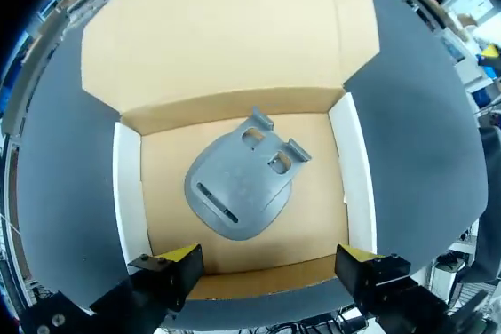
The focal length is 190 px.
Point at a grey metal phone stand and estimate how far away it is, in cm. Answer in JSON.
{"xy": [240, 186], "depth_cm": 15.2}
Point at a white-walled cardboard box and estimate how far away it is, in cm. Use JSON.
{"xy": [126, 197], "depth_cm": 12.5}
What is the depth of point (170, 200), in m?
0.15
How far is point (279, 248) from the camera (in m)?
0.16
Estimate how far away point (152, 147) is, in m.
0.15
